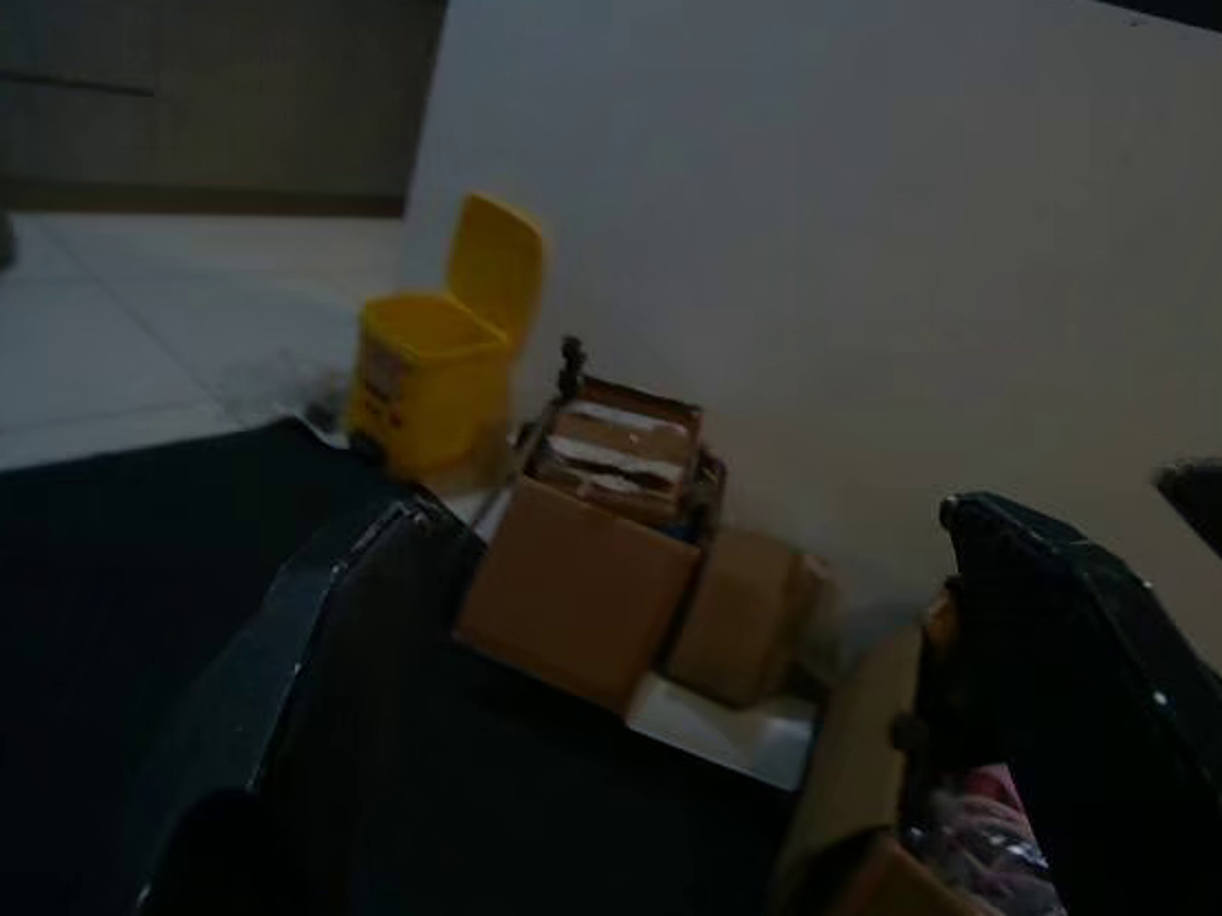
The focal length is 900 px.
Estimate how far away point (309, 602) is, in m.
0.081
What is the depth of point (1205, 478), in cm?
21.6
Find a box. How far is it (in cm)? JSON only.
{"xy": [756, 591], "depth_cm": 109.2}
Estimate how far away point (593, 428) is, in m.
1.177
